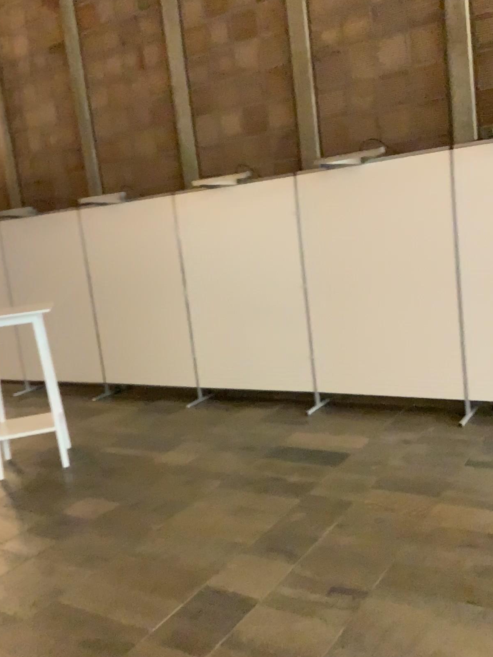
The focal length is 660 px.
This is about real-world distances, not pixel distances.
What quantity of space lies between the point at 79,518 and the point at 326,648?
1885mm

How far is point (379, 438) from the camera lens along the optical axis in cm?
463

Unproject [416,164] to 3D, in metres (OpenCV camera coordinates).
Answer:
(1.22, -1.18, 4.74)

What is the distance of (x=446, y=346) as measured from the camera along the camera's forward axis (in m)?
4.83

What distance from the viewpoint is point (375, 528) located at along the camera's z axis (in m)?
3.37

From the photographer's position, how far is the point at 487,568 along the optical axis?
2.89 m

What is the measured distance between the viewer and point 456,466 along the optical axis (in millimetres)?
3990

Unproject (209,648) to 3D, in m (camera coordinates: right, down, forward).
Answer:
(-0.14, 1.24, 2.56)

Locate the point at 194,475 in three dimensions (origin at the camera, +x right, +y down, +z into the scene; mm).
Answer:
(-346, 968, 4337)

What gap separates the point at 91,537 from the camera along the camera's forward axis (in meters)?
3.62

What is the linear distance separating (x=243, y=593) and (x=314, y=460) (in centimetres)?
156

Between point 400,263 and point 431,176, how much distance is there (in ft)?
2.15

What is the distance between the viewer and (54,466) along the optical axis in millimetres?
4782

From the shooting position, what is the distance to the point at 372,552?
3130 millimetres

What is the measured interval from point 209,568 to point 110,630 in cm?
57

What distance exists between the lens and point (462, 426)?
15.2ft
